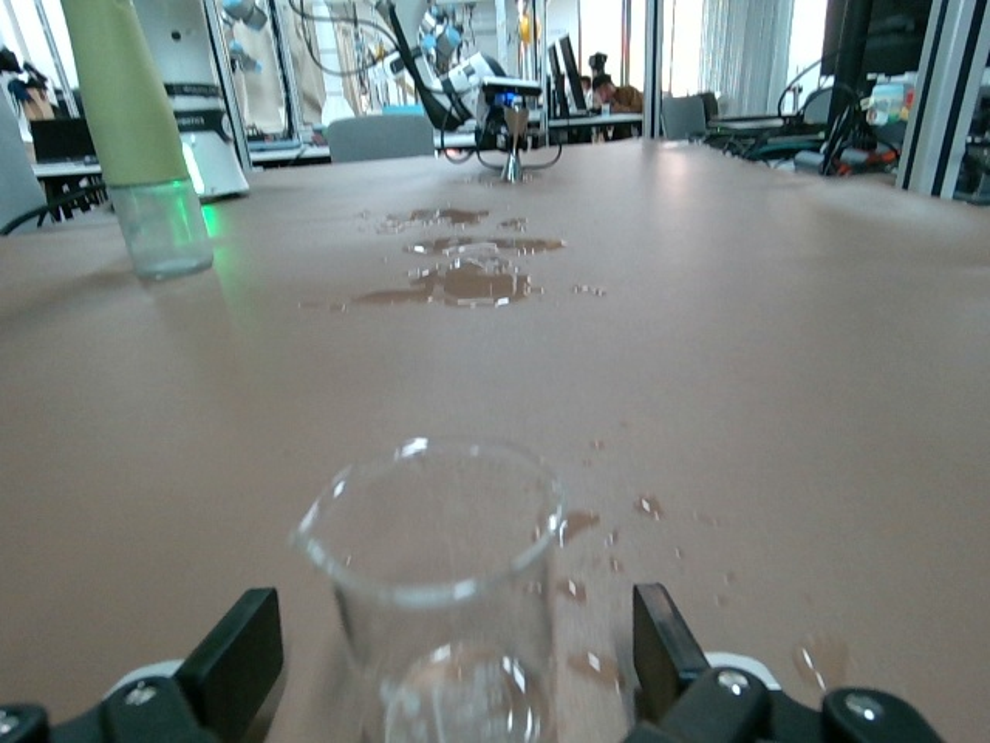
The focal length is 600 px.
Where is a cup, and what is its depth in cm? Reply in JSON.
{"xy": [430, 534], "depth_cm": 20.2}
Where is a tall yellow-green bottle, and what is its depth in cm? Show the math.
Position in the image: (129, 112)
Endpoints: (94, 146), (174, 122)
Apparent size = √((174 - 94)² + (146 - 122)²) = 84 px
Physical size ≈ 6.9 cm
Depth = focal length × physical size / apparent size = 600 × 6.9 / 84 = 49.3 cm
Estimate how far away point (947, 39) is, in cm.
56.0
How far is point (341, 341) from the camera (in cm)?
37.6
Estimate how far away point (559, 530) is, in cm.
19.9
